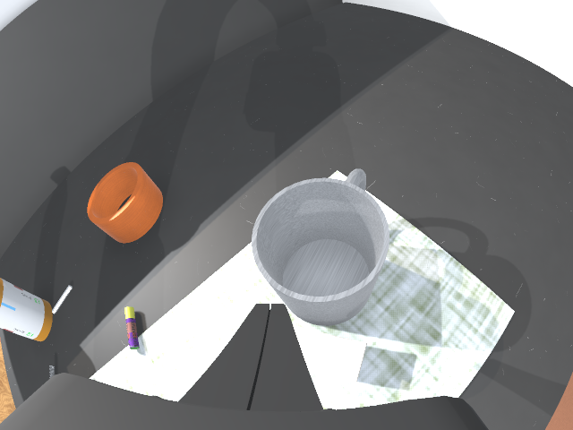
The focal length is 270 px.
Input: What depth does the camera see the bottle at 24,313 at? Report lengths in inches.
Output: 8.2 in.
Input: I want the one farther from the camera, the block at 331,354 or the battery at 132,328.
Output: The battery.
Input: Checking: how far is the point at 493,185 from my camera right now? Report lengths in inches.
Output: 9.6 in.
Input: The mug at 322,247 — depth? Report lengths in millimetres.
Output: 241 mm.
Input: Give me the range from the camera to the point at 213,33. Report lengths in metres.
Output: 0.491 m.
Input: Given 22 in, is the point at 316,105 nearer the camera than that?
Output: Yes.
